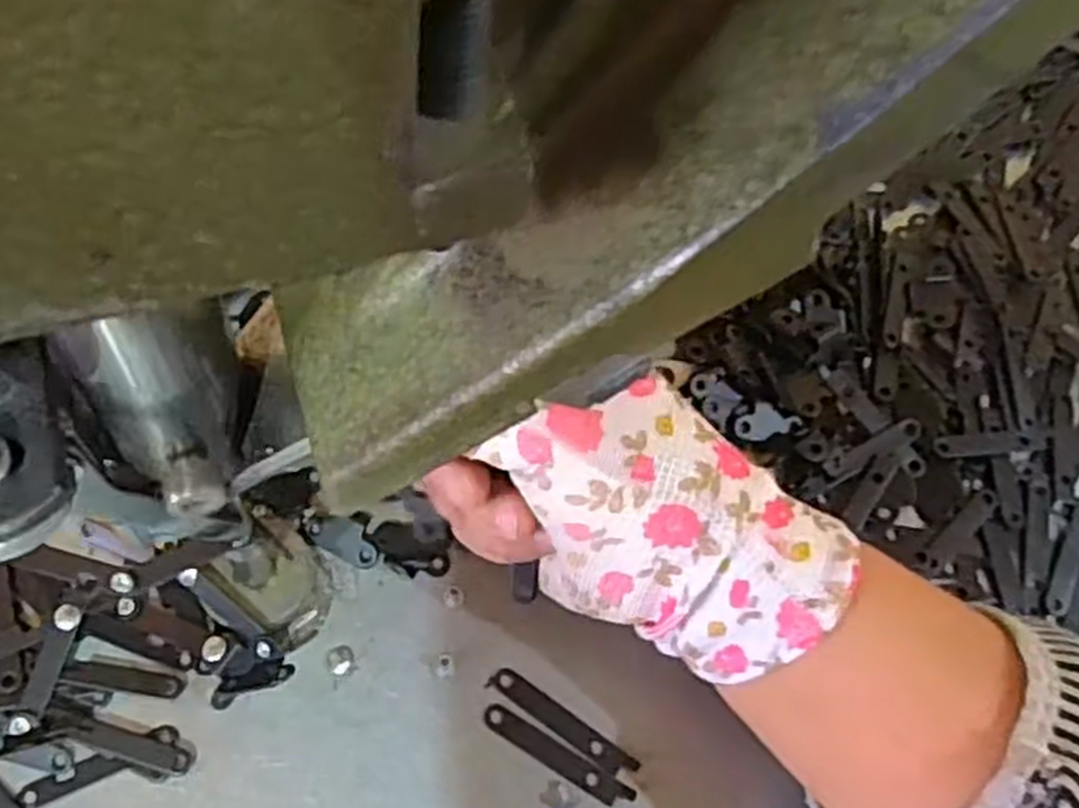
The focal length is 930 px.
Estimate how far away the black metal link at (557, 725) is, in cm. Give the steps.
Edge pixels: (495, 673), (632, 773)
True size ≈ 5.7 cm
Size in pixels = sqrt((632 - 495)^2 + (773 - 673)^2) = 170 px
Distance = focal length * true size / size in pixels = 930 * 5.7 / 170 = 31.2 cm
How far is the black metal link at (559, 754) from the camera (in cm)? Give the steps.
Edge pixels: (489, 704), (632, 800)
True size ≈ 5.7 cm
Size in pixels = sqrt((632 - 489)^2 + (800 - 704)^2) = 172 px
Distance = focal length * true size / size in pixels = 930 * 5.7 / 172 = 30.8 cm
